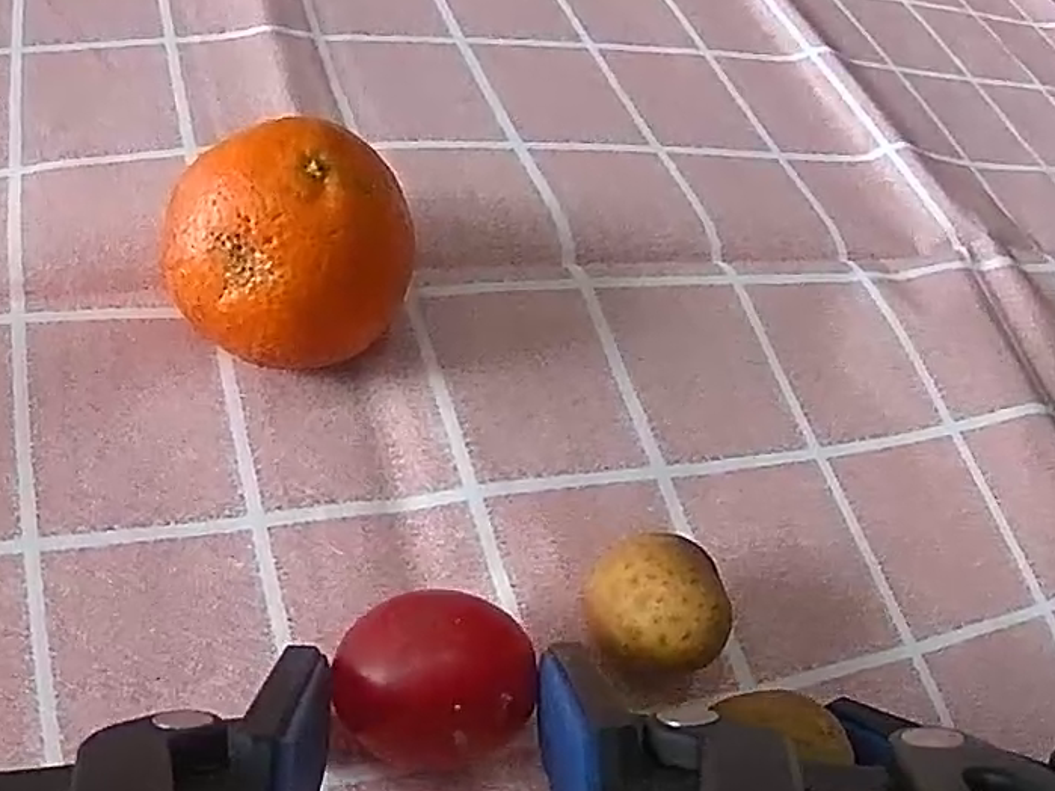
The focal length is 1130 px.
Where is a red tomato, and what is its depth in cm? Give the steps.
Position in the image: (435, 674)
Endpoints: (434, 590), (434, 769)
Apparent size = 769 - 590 = 179 px
True size ~ 2.5 cm
Distance = focal length * true size / apparent size = 1130 * 2.5 / 179 = 15.8 cm
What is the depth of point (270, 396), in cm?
20.6
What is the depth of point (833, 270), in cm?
26.4
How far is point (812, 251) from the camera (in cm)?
26.8
